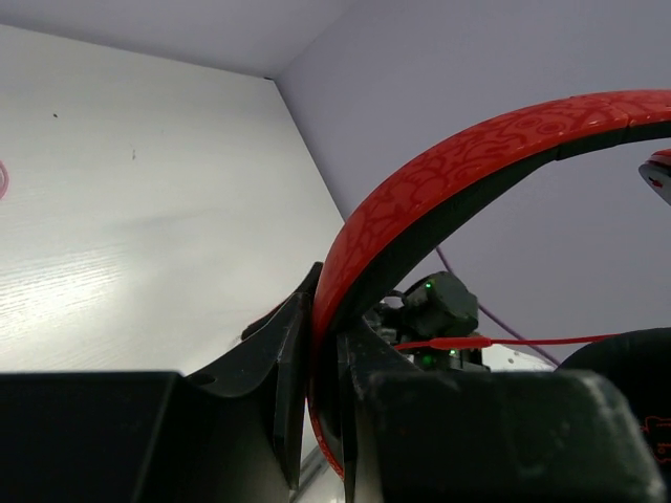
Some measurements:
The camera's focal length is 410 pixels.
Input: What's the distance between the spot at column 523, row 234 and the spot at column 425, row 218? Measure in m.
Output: Approx. 0.746 m.
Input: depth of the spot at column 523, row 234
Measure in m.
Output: Approx. 0.767 m.
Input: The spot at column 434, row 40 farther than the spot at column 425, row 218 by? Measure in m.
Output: Approx. 0.680 m.
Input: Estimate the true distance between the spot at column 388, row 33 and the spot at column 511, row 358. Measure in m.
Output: Approx. 0.663 m.
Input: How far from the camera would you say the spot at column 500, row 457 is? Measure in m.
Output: Approx. 0.029 m.
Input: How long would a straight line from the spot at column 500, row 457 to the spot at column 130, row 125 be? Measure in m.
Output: Approx. 0.683 m.
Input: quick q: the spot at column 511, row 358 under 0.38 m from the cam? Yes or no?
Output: No.
